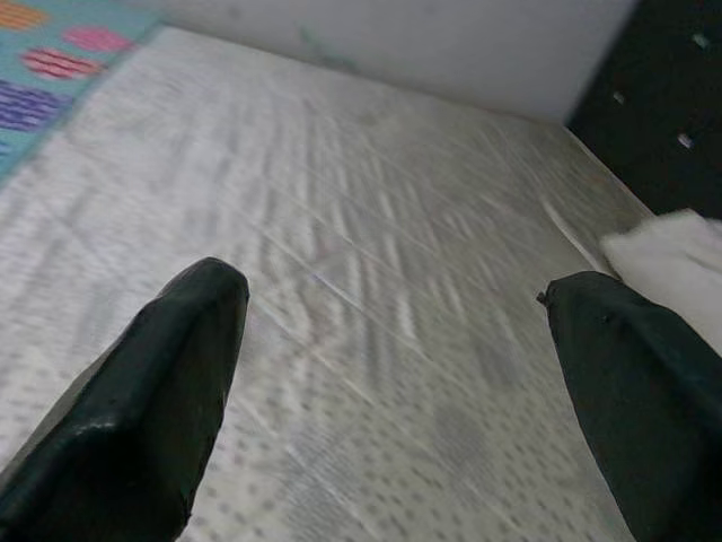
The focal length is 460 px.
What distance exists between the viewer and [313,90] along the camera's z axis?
1.081 metres

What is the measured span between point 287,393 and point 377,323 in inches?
6.07

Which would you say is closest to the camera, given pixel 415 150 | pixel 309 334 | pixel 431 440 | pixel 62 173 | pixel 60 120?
pixel 431 440

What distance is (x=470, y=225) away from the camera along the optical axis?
0.824m

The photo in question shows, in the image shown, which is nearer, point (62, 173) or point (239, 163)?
point (62, 173)

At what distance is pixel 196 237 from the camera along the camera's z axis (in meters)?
0.591

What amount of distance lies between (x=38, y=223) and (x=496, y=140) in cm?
101.3

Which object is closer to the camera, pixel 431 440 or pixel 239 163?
pixel 431 440

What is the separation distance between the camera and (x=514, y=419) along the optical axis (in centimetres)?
51.9

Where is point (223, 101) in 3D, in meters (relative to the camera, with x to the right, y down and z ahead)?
(-0.279, -0.331, 0.913)

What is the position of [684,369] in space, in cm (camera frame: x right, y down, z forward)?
(4.5, 1.4, 6.4)

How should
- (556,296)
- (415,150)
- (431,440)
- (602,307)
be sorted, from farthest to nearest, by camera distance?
(415,150), (431,440), (556,296), (602,307)

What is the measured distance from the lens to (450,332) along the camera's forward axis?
23.38 inches

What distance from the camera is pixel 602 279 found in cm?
9.1

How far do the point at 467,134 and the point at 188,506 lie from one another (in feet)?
3.869

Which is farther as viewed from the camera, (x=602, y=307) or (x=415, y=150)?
(x=415, y=150)

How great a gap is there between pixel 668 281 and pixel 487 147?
21.46 inches

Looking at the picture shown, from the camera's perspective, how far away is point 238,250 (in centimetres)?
59.6

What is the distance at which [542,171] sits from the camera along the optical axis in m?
1.124

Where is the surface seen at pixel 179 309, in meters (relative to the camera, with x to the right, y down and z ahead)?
(-0.029, 0.007, 0.073)

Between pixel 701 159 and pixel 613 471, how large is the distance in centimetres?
120.6

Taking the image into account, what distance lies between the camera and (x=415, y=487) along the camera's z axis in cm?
42.3

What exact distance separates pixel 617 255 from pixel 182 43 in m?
1.046
